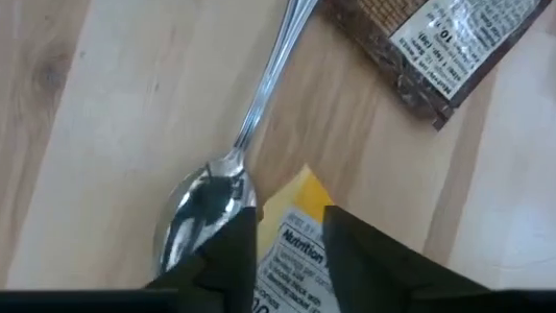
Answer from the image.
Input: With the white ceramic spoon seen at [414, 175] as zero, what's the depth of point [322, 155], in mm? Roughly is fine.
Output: I don't see the white ceramic spoon anywhere in the frame.
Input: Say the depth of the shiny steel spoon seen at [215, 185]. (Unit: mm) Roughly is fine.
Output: 129 mm from the camera.
